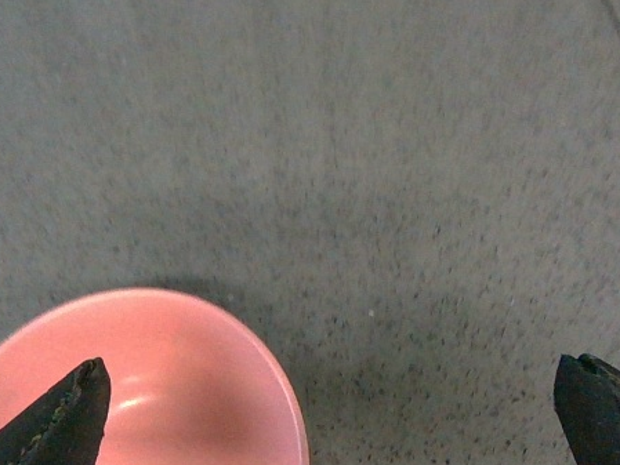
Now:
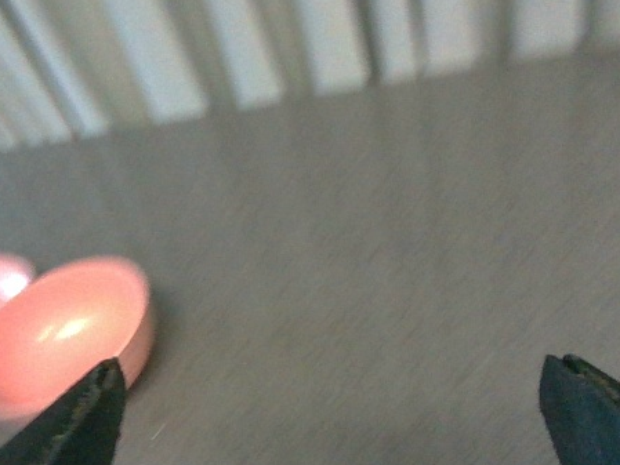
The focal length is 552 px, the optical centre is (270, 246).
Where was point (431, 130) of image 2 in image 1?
[331, 62]
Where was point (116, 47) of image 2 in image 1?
out of view
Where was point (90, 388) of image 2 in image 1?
on the gripper
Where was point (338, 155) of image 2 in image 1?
[189, 94]
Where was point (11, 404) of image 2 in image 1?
out of view
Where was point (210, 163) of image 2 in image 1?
out of view
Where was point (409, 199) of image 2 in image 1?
[289, 199]
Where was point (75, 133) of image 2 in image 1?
out of view
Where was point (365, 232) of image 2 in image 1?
[216, 261]
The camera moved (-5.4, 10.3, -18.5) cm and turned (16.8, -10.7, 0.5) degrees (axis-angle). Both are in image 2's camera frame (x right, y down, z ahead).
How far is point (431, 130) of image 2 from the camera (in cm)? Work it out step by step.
In image 1: (331, 62)
Lens distortion: small
With the camera's turn undone = (331, 62) rotated by (-16.8, 10.7, -0.5) degrees = (432, 226)
Disparity in y = 226 - 130 = 96 px
Pixels from centre = 226 - 246 = -20 px
Depth = (focal length × move down - pixels from centre × move ahead) / disparity = (552 × 10.3 - (-20) × (-18.5)) / 96 = (5685.6 - 370) / 96 = 5315.6 / 96 = 55.4 cm
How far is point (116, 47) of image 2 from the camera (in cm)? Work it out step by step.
In image 1: out of view, so can't triangulate
Estimated depth ≈ 71.9 cm
